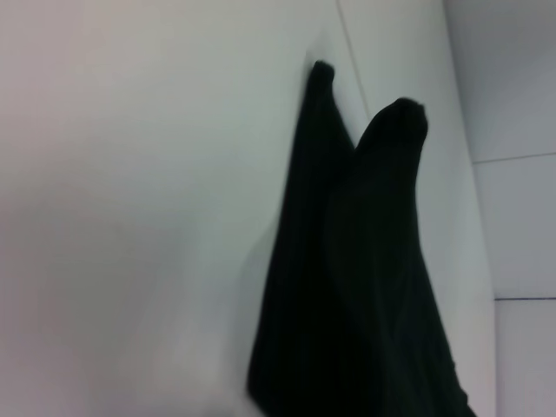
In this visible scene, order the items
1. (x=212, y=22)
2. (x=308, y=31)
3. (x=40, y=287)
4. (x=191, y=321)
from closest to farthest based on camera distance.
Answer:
(x=40, y=287)
(x=191, y=321)
(x=212, y=22)
(x=308, y=31)

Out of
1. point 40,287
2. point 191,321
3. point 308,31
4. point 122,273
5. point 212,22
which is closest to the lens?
point 40,287

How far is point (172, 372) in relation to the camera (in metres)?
0.157

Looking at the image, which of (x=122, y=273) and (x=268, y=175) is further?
(x=268, y=175)

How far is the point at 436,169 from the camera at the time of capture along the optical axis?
644 millimetres

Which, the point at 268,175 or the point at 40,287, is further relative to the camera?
the point at 268,175

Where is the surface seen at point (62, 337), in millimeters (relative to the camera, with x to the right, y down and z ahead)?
(-48, 29, 122)

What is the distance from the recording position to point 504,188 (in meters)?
1.045

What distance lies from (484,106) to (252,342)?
86.9 cm

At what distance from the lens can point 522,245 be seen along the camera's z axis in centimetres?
112.1

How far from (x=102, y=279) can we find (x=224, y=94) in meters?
0.094

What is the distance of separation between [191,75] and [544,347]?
115.4cm

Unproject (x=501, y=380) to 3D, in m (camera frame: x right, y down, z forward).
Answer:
(0.470, 0.345, 1.095)

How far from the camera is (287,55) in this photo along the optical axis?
0.261 m

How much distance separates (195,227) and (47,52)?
7.0 centimetres

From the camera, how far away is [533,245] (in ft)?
3.650

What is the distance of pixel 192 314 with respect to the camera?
16.9 centimetres

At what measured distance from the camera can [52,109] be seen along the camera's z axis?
4.95 inches

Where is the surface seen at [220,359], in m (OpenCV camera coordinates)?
(-0.018, 0.050, 0.181)

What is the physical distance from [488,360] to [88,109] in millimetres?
1012

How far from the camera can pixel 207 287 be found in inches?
7.00

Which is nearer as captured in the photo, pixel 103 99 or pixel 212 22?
pixel 103 99

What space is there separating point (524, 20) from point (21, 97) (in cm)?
89.2
